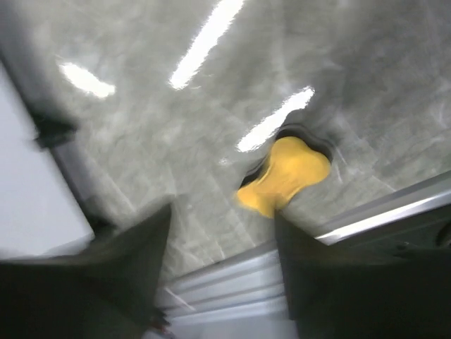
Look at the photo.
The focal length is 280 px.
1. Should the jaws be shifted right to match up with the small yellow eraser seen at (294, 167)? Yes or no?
Yes
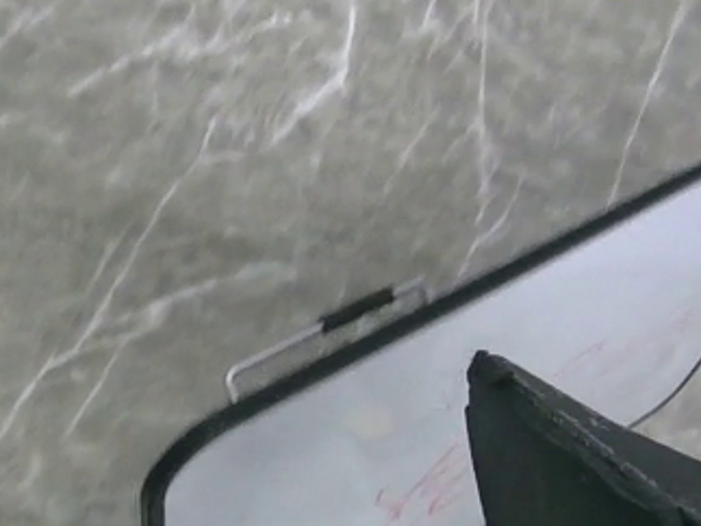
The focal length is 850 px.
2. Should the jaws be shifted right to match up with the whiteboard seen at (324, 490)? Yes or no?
Yes
